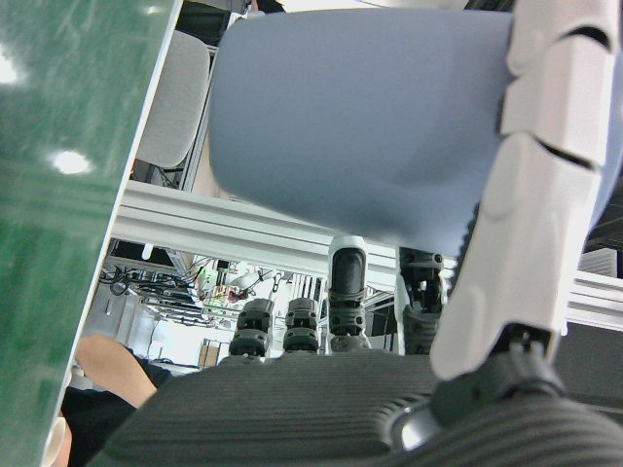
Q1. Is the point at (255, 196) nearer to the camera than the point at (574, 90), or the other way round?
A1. the point at (574, 90)

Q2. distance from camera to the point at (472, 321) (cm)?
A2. around 7.8cm

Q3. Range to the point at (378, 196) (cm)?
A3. around 12.5cm

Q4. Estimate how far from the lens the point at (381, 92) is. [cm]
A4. around 11.3cm

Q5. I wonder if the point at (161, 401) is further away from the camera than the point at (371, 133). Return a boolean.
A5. false

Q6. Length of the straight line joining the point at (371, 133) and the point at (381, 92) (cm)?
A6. around 1.0cm

